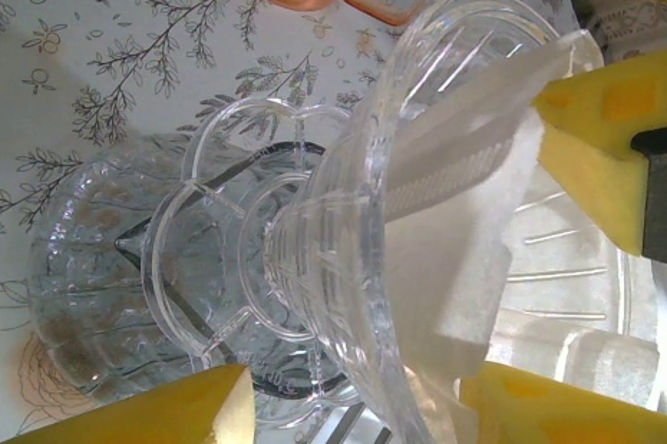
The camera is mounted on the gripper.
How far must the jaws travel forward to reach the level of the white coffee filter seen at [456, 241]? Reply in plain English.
12 millimetres ahead.
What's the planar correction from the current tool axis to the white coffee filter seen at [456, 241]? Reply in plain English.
It's 17 millimetres to the right and 22 millimetres up.
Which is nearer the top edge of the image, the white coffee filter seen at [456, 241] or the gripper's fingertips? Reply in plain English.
The white coffee filter seen at [456, 241] is closer to the top edge than the gripper's fingertips.
